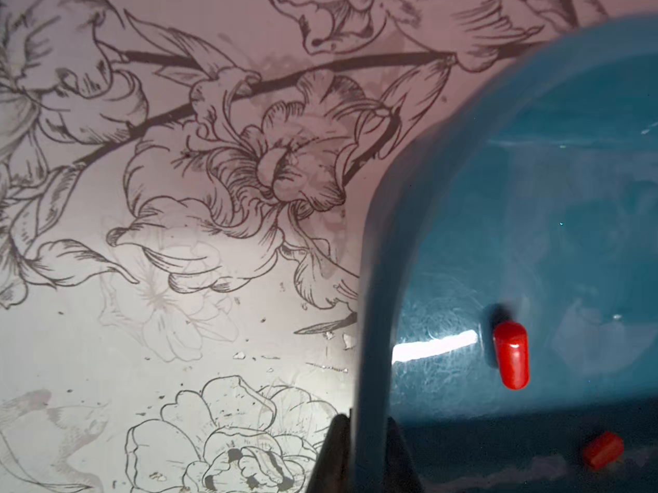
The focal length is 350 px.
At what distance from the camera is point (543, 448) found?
6.21 inches

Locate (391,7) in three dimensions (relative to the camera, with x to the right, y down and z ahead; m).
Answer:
(0.023, -0.081, 0.123)

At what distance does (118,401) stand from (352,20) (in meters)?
0.177

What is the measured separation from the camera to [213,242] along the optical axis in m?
0.147

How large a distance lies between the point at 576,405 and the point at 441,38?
16.2cm

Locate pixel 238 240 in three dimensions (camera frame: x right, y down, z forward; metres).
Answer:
(-0.036, -0.002, 0.147)

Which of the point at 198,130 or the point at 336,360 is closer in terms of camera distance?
the point at 198,130

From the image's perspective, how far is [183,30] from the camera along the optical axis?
0.421 feet

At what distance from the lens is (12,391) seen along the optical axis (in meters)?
0.166

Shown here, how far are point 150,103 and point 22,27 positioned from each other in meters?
0.046

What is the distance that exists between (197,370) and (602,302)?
0.177 metres

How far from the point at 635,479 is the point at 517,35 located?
7.76 inches

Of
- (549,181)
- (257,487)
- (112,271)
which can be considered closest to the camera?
(549,181)

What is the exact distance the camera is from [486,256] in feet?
0.428

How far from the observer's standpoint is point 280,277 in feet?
0.492

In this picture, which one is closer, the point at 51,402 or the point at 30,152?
the point at 30,152

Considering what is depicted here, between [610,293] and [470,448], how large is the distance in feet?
0.292

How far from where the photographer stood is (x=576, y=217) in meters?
0.126

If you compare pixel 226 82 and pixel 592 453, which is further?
pixel 592 453

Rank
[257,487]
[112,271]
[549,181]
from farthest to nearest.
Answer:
[257,487] > [112,271] > [549,181]

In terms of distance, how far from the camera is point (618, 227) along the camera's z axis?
0.419ft

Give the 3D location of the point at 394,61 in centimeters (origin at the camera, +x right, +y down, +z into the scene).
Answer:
(2.5, -6.5, 12.8)

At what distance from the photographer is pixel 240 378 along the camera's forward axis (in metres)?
0.162
